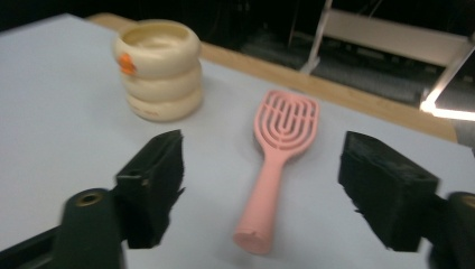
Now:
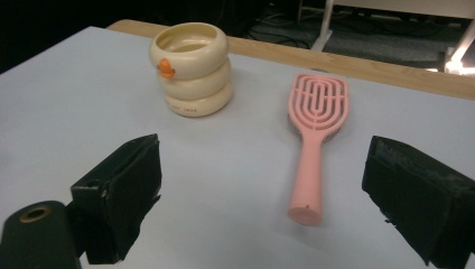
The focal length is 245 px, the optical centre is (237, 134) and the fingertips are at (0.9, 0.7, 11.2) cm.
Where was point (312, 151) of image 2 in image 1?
[272, 172]
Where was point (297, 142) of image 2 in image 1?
[259, 161]
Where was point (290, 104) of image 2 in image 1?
[257, 119]
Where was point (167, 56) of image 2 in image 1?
[130, 51]
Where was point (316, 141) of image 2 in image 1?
[278, 162]
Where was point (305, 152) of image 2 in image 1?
[264, 173]
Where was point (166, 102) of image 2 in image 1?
[127, 102]
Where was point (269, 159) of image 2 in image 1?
[226, 176]
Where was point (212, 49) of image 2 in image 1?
[181, 51]
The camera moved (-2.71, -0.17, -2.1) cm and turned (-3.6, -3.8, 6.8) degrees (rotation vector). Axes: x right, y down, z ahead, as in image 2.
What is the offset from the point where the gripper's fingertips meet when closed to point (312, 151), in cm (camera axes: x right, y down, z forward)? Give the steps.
Match in image 1: (272, 172)
Lens distortion: small
With the camera's turn undone = (272, 172) rotated by (3.6, 3.8, -6.8) degrees = (292, 151)
Shift in x = 292 - 312 = -20 px
Pixels from centre = 292 - 237 = 55 px
Depth = (focal length * move right - pixels from centre * move ahead) / shift = (245 * (-2.71) - 55 * (-2.1)) / (-20) = (-663.95 - (-115.5)) / (-20) = -548.45 / (-20) = 27.4 cm
Right of the camera = (x - centre x) * depth / focal length = (312 - 237) * 27.4 / 245 = 8.4 cm
Down from the camera = (y - centre y) * depth / focal length = (151 - 134) * 27.4 / 245 = 1.9 cm
Offset = (right, down, depth) - fingertips = (8.4, 1.9, 27.4) - (0.9, 0.7, 11.2) = (7.5, 1.2, 16.2) cm
Is that point where the fingertips would close? no
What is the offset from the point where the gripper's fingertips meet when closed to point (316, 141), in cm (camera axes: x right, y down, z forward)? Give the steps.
Match in image 1: (278, 162)
Lens distortion: small
With the camera's turn undone = (278, 162) rotated by (3.6, 3.8, -6.8) degrees = (297, 141)
Shift in x = 297 - 316 = -19 px
Pixels from centre = 297 - 237 = 60 px
Depth = (focal length * move right - pixels from centre * move ahead) / shift = (245 * (-2.71) - 60 * (-2.1)) / (-19) = (-663.95 - (-126)) / (-19) = -537.95 / (-19) = 28.3 cm
Right of the camera = (x - centre x) * depth / focal length = (316 - 237) * 28.3 / 245 = 9.1 cm
Down from the camera = (y - centre y) * depth / focal length = (141 - 134) * 28.3 / 245 = 0.8 cm
Offset = (right, down, depth) - fingertips = (9.1, 0.8, 28.3) - (0.9, 0.7, 11.2) = (8.2, 0.1, 17.1) cm
Is that point where the fingertips would close? no
